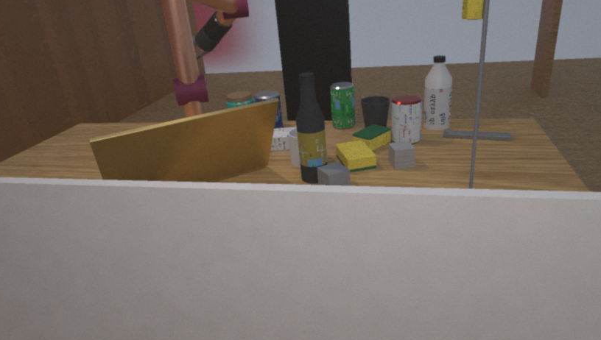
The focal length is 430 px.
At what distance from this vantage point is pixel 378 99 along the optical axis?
117.7 cm

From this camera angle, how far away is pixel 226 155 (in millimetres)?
929

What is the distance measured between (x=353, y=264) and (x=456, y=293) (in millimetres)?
149

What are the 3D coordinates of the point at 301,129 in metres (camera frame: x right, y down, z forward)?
(0.002, -0.084, 0.890)

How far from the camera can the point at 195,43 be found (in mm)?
1577

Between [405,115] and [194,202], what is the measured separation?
60.4 cm

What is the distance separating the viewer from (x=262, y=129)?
0.910m

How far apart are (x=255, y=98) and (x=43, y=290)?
0.690 m

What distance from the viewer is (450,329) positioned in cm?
64.1

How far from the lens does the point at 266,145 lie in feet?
3.160

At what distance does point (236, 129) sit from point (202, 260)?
11.39 inches

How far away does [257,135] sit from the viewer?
0.919 m

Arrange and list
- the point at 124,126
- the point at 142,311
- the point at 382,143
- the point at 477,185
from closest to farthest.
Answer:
the point at 142,311 → the point at 477,185 → the point at 382,143 → the point at 124,126

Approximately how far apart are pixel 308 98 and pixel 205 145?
0.743ft

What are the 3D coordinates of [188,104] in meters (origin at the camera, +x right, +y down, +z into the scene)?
(-0.316, -0.183, 1.217)

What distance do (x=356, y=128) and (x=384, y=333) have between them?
0.667 m

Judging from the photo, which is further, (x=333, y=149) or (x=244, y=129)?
(x=333, y=149)

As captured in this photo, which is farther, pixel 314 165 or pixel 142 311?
pixel 314 165

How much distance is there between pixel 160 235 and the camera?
694 millimetres

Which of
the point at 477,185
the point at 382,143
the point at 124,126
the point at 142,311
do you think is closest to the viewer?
the point at 142,311

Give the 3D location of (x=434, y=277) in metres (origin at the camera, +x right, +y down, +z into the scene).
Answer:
(0.190, 0.151, 0.608)

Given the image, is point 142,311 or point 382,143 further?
point 382,143

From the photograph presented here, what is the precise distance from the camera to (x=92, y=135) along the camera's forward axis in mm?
1389
